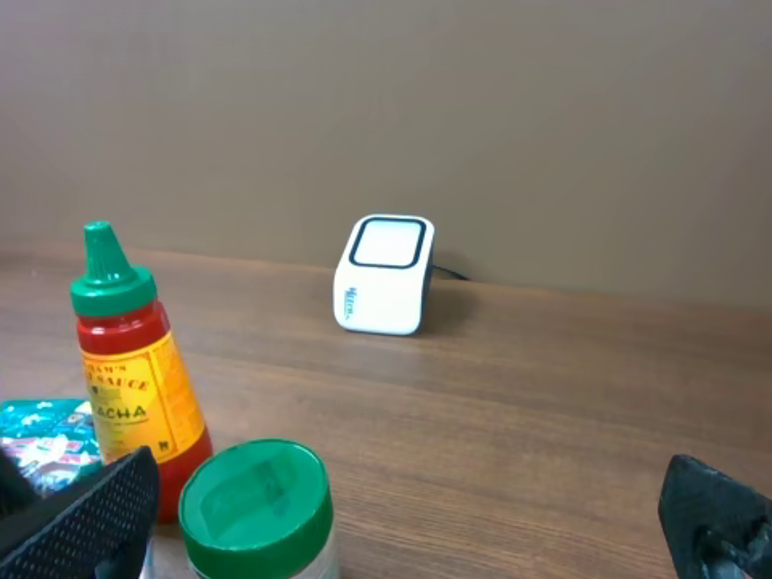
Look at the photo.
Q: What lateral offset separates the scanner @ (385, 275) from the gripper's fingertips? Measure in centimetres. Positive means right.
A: -2.7
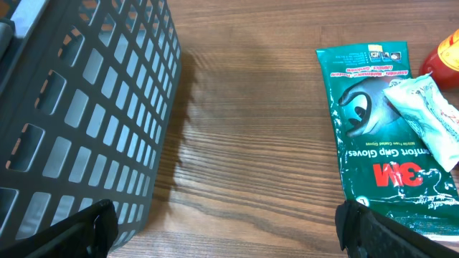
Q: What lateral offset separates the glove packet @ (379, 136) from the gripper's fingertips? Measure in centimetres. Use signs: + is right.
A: 20.9
